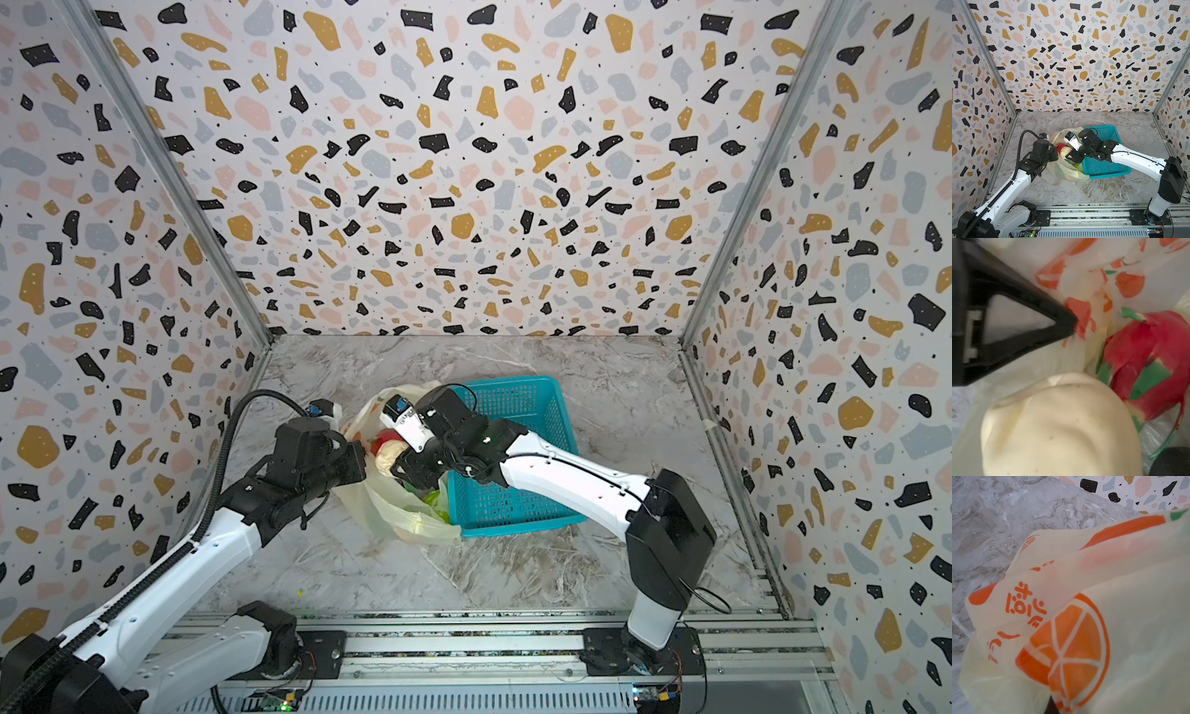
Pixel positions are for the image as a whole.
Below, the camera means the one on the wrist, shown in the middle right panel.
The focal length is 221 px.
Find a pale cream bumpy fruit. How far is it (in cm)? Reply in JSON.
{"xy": [1059, 447], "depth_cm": 6.6}
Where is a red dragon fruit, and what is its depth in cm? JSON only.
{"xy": [1148, 358], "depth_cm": 18.2}
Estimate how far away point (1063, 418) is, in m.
0.07
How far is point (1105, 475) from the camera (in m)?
0.06
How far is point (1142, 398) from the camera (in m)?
0.19
